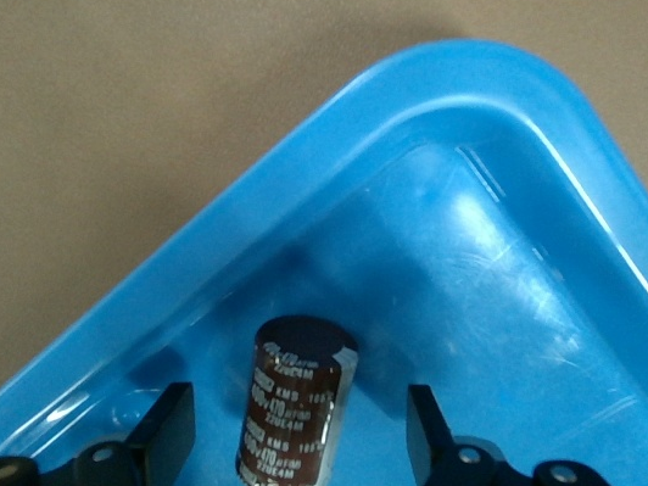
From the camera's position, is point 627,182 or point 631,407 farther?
point 631,407

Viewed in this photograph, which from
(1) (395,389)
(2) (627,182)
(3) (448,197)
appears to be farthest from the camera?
(1) (395,389)

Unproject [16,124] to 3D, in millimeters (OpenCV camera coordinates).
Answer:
(-88, -34, 135)

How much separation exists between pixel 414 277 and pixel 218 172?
2.60 inches

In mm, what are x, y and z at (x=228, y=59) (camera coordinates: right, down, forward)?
(-26, -50, 128)

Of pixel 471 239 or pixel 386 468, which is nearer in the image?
pixel 471 239

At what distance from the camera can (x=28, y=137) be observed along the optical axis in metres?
0.136

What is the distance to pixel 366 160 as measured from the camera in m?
0.116

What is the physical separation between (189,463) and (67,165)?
109mm

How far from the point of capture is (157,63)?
0.129m

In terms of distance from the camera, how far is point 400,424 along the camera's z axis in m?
0.160

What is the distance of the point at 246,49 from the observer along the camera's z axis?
0.127 meters

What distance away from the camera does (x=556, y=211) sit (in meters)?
0.117

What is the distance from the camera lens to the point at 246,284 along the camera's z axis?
0.146 m

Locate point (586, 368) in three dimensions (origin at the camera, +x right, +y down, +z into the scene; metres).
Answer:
(0.085, 0.041, 0.152)

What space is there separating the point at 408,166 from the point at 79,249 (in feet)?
0.338

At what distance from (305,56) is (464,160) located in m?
0.052

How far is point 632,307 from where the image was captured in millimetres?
120

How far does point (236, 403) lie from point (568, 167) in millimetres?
123

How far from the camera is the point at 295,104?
0.428ft

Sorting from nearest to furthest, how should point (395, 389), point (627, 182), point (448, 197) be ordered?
point (627, 182) < point (448, 197) < point (395, 389)

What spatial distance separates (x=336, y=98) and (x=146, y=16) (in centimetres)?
6.4

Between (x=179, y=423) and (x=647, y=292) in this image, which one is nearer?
(x=647, y=292)
